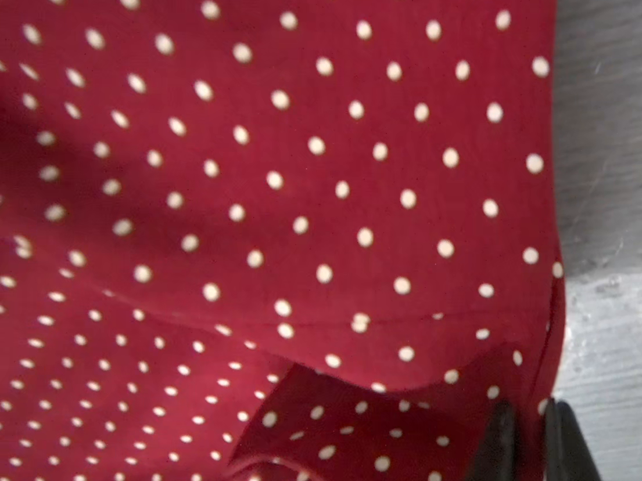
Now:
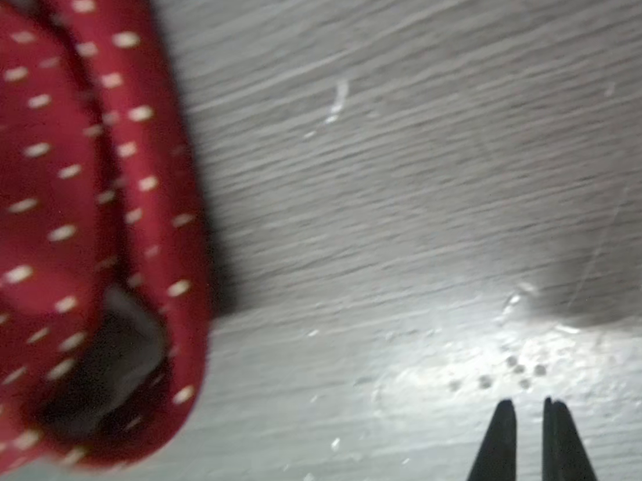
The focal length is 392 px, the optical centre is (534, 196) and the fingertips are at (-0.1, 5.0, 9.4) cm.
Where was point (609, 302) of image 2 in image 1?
[585, 265]
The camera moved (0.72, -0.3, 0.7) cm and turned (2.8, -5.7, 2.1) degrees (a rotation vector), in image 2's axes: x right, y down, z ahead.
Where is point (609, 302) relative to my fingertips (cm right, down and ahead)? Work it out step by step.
Same point in image 1: (585, 265)
Lens distortion: small
With the camera's turn undone = (585, 265) rotated by (-2.8, 5.7, -2.1) degrees = (629, 284)
Disparity in x = 629 - 609 = 20 px
Pixels from centre = 629 - 534 = 95 px
Depth = (focal length * move right - pixels from centre * move ahead) / disparity = (392 * 0.72 - 95 * 0.7) / 20 = (282.24 - 66.5) / 20 = 215.74 / 20 = 10.8 cm
Right of the camera ≈ 2.1 cm
Down from the camera ≈ 2.7 cm
From the fingertips = (right, down, depth) - fingertips = (2.1, 2.7, 10.8) - (-0.1, 5.0, 9.4) = (2.2, -2.3, 1.4) cm
Between the fingers? no
